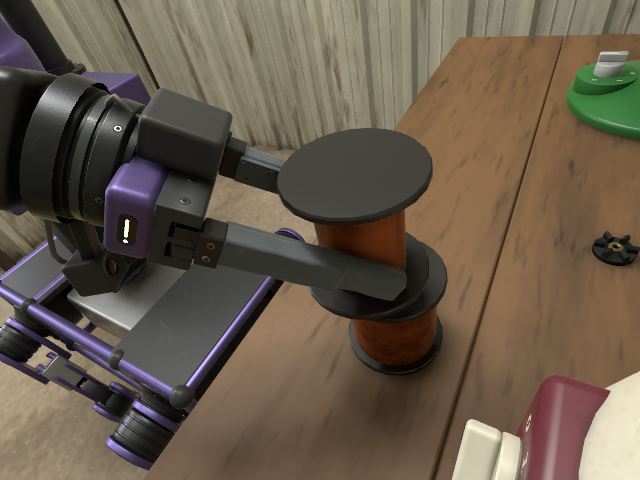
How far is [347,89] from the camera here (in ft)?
5.433

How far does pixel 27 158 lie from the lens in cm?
14.9

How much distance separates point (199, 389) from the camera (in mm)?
631

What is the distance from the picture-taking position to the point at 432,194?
1.473ft

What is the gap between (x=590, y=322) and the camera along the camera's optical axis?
0.304 meters

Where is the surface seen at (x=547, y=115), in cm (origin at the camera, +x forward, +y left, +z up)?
(52.2, -31.4, 17.2)

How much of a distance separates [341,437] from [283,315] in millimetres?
124

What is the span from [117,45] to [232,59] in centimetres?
64.5

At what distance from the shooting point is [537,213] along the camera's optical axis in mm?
397

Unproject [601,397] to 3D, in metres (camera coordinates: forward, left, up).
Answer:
(0.152, -0.113, -0.063)

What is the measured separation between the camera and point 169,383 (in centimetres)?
56.8

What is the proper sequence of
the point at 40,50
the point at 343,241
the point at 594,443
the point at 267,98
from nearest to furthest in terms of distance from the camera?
1. the point at 594,443
2. the point at 343,241
3. the point at 40,50
4. the point at 267,98

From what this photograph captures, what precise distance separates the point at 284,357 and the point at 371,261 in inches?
6.62

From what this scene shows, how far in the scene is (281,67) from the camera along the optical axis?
174.4cm

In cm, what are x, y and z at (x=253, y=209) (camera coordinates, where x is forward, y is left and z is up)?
(176.0, 30.9, 14.2)

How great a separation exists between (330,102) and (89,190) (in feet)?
5.494

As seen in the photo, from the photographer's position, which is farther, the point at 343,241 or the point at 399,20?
the point at 399,20

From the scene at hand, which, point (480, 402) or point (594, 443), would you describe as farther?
point (480, 402)

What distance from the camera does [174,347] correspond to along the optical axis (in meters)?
0.613

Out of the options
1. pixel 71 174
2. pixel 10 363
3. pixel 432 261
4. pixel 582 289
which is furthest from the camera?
pixel 10 363

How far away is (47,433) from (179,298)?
34.57 inches

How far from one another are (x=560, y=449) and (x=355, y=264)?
0.111 meters

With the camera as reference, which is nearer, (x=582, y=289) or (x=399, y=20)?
(x=582, y=289)
